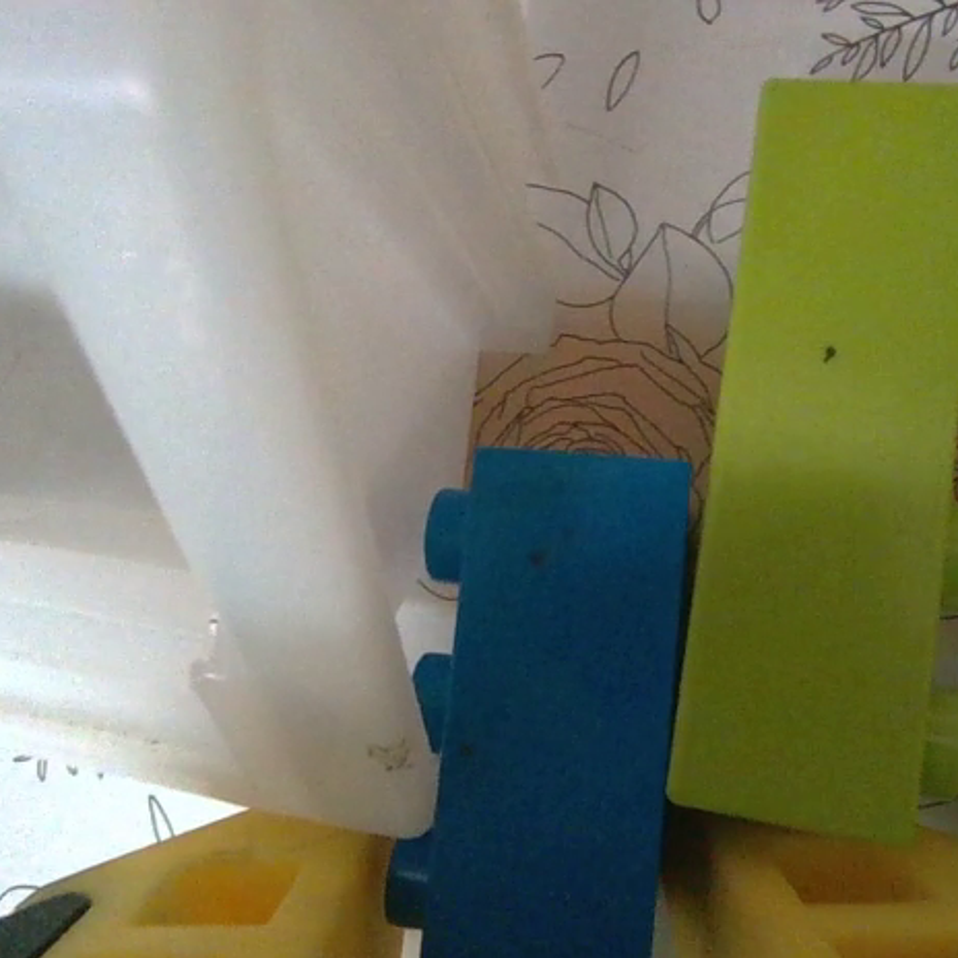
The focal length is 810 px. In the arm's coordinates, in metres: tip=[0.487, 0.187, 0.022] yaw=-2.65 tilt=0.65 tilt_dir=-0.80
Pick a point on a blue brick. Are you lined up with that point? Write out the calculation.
Blue brick: at (529, 886)
Going straight down, the gripper lands at: (538, 802)
Gap right in the image: about 0.004 m
Gap up in the image: about -0.002 m
Image right, in the arm's axes = (cos(yaw), sin(yaw)) = (cos(-2.65), sin(-2.65)) = (-0.882, -0.472)
Image up, in the arm's axes = (-sin(yaw), cos(yaw)) = (0.472, -0.882)
Move = gap right * image right + gap up * image up = 0.004 * (-0.882, -0.472) + (-0.002) * (0.472, -0.882) = (-0.004, 0.000) m
Target = tip + move = (0.487, 0.187) + (-0.004, 0.000) = (0.483, 0.187) m
Length of the move = sqrt((-0.004)^2 + 0.000^2) = 0.004 m
Lined up (within 0.02 m)? 0.004 < 0.02, so yes
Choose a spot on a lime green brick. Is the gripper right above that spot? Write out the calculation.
Lime green brick: at (837, 537)
Going straight down, the gripper lands at: (538, 802)
Gap right in the image: about 0.031 m
Gap up in the image: about 0.026 m
Image right, in the arm's axes = (cos(yaw), sin(yaw)) = (cos(-2.65), sin(-2.65)) = (-0.882, -0.472)
Image up, in the arm's axes = (-sin(yaw), cos(yaw)) = (0.472, -0.882)
Move = gap right * image right + gap up * image up = 0.031 * (-0.882, -0.472) + 0.026 * (0.472, -0.882) = (-0.015, -0.038) m
Target = tip + move = (0.487, 0.187) + (-0.015, -0.038) = (0.472, 0.149) m
Length of the move = sqrt((-0.015)^2 + (-0.038)^2) = 0.041 m
Lined up (within 0.02 m)? 0.041 >= 0.02, so no
